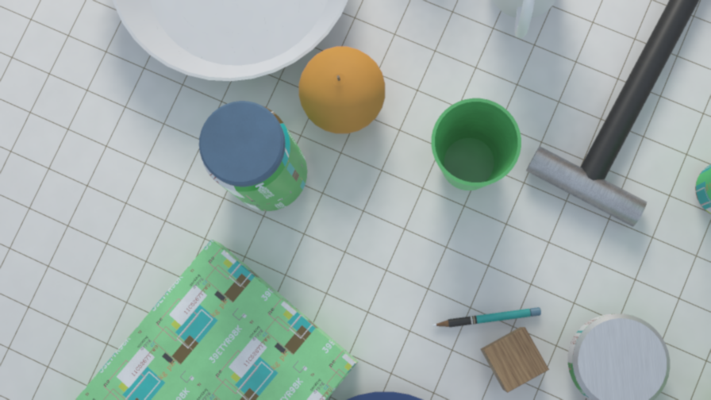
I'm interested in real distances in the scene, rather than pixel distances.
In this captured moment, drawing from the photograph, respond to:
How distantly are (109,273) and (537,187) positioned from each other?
0.42m

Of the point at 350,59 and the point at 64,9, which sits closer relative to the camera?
the point at 350,59

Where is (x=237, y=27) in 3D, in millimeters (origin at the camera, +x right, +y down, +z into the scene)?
(-116, -170, 899)

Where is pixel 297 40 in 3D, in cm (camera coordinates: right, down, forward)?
(-5.7, -15.6, 89.4)

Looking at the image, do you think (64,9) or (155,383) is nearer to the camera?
(155,383)

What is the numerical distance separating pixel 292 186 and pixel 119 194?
18.8cm

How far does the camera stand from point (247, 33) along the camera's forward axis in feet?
2.94

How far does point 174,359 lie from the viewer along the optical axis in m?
0.82

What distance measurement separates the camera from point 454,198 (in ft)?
2.84

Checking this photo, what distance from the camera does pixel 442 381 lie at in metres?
0.84

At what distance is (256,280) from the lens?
0.82m

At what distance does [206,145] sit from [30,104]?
272mm

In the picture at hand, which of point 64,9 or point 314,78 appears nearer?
point 314,78

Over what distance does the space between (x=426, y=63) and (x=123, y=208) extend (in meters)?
0.33

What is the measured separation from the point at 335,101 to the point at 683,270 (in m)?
0.36

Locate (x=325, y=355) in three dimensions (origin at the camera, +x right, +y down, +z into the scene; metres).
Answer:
(-0.027, 0.139, 0.812)

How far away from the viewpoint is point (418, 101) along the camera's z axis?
2.893 ft

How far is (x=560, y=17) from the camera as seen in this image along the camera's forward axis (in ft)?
2.90

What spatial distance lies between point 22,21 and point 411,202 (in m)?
0.43

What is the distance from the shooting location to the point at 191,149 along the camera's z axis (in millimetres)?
889

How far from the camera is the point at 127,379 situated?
81.9 centimetres
